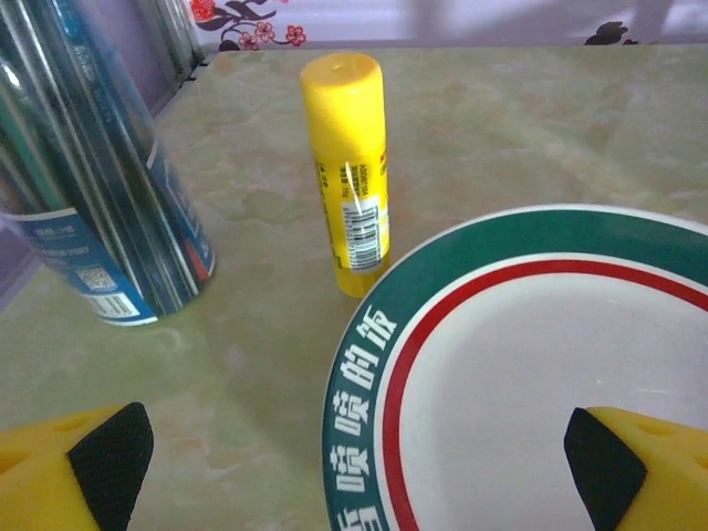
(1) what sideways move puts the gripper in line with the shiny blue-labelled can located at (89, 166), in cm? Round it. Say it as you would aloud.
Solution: Left by nine centimetres.
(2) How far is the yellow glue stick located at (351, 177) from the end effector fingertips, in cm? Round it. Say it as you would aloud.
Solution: Eight centimetres.
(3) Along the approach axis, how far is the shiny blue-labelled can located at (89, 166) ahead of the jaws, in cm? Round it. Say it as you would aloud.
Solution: Eight centimetres.
